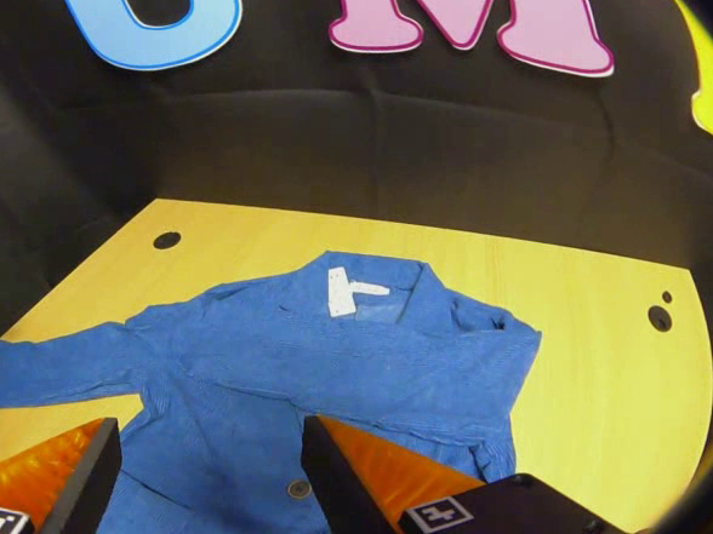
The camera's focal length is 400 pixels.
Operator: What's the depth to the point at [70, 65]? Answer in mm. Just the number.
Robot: 471
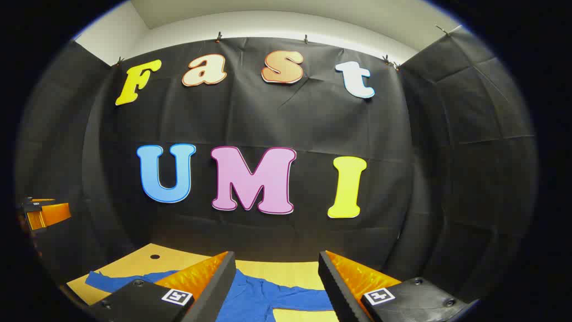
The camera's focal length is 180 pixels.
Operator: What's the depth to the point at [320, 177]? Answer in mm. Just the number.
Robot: 764
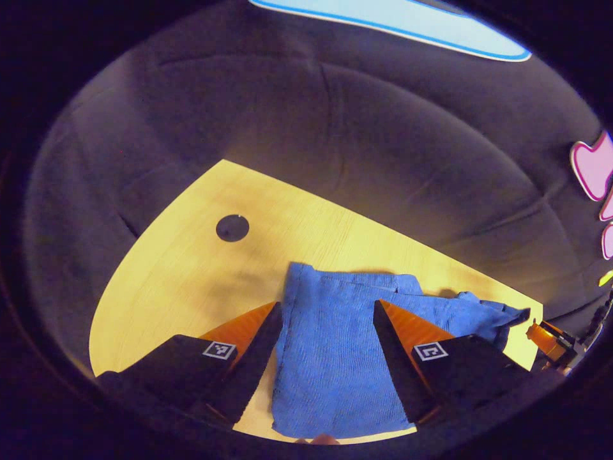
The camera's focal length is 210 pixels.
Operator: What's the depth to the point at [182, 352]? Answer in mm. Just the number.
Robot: 65
